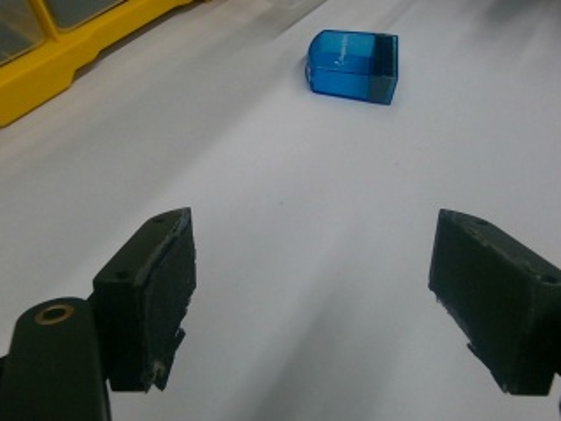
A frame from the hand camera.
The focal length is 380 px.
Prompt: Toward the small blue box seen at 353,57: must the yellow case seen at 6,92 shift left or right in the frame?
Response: right

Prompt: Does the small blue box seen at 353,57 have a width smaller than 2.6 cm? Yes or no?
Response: no

